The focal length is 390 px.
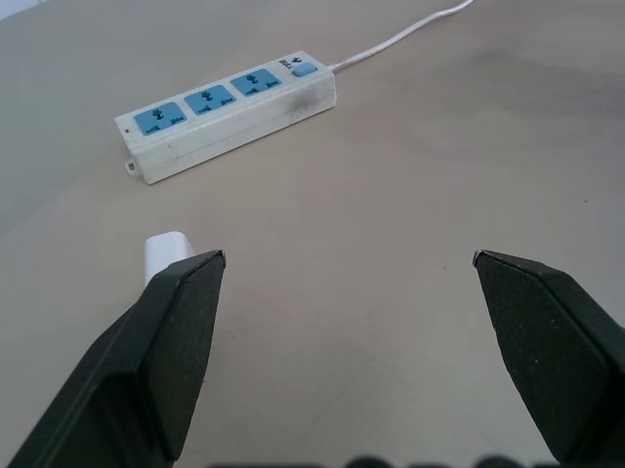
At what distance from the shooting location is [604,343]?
6.0cm

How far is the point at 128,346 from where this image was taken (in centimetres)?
6.1

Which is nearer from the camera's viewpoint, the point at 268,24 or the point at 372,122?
the point at 372,122

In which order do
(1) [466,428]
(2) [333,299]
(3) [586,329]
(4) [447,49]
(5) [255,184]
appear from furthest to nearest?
1. (4) [447,49]
2. (5) [255,184]
3. (2) [333,299]
4. (1) [466,428]
5. (3) [586,329]

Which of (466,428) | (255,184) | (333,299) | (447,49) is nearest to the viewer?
(466,428)

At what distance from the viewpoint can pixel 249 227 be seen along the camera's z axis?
24.2 centimetres

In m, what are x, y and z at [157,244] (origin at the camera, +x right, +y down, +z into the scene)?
(-0.077, 0.004, 0.191)

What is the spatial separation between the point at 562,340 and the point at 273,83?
0.917ft

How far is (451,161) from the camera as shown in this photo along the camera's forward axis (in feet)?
0.877

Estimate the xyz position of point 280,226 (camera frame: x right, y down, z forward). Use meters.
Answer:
(-0.020, -0.006, 0.240)

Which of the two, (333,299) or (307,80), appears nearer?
(333,299)

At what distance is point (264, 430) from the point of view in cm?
16.4

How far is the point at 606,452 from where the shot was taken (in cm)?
6.1

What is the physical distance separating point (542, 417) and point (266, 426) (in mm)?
121

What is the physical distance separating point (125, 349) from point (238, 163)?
23.1 cm

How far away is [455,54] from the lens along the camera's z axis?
1.171 ft

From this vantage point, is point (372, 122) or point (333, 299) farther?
point (372, 122)

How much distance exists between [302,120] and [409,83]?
10.4 centimetres

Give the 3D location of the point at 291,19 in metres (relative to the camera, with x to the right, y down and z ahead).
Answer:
(-0.023, -0.241, 0.421)

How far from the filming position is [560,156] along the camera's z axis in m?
0.262

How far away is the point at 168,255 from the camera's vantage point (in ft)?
0.607

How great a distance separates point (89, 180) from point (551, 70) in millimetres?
388

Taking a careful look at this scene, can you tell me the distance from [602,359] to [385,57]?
0.357 meters
